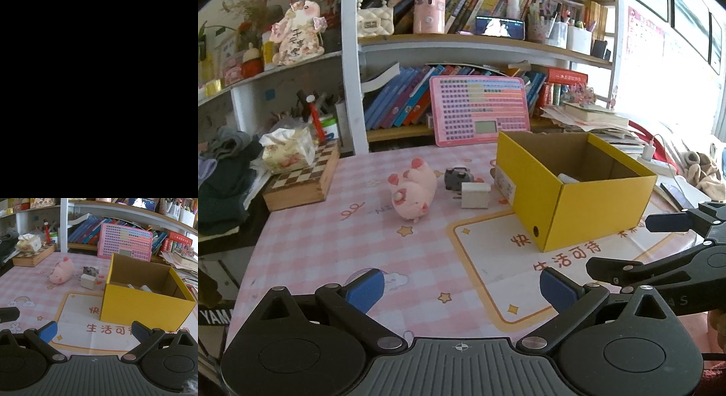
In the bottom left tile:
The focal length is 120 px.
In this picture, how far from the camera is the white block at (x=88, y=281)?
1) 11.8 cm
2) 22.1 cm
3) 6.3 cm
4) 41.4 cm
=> 4)
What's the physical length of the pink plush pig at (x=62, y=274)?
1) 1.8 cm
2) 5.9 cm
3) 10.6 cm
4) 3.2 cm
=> 3)
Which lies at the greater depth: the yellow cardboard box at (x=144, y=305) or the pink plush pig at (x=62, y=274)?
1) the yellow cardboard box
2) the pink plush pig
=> 2)
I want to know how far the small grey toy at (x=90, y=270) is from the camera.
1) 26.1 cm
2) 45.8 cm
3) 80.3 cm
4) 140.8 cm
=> 2)
